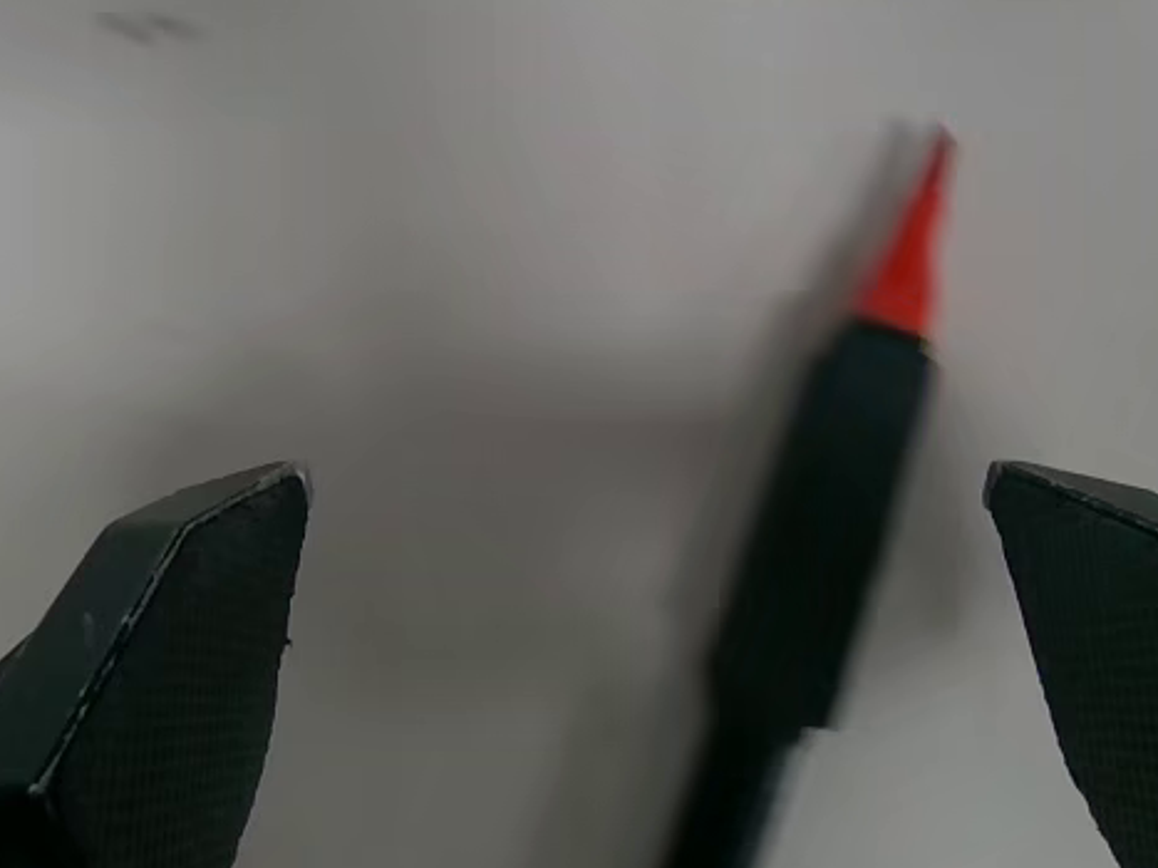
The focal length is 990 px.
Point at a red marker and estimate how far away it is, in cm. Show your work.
Position in the image: (809, 561)
Opposite edges: (739, 558), (867, 598)
Apparent size = sqrt((867 - 739)^2 + (598 - 558)^2) = 134 px
Real size ≈ 1.5 cm
Distance from the camera = focal length * real size / apparent size = 990 * 1.5 / 134 = 11.1 cm
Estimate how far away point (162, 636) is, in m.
0.069
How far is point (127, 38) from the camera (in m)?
0.130
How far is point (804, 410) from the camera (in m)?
0.116
